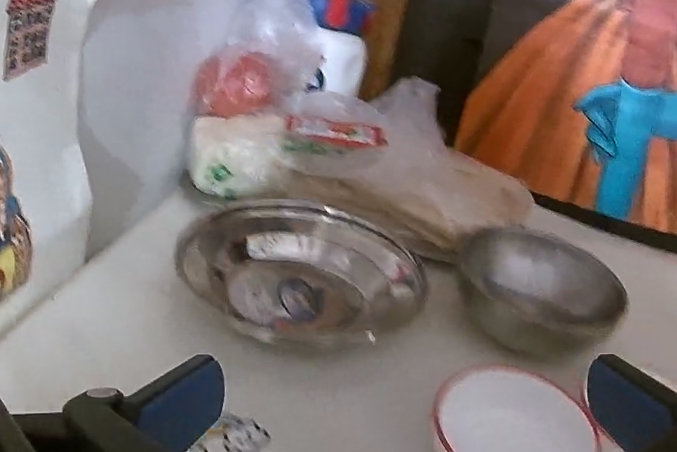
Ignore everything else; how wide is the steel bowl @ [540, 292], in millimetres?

Roughly 119 mm

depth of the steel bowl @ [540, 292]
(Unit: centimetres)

Roughly 41.0 cm

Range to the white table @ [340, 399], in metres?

Roughly 0.311 m

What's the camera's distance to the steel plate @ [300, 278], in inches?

Roughly 15.3 in

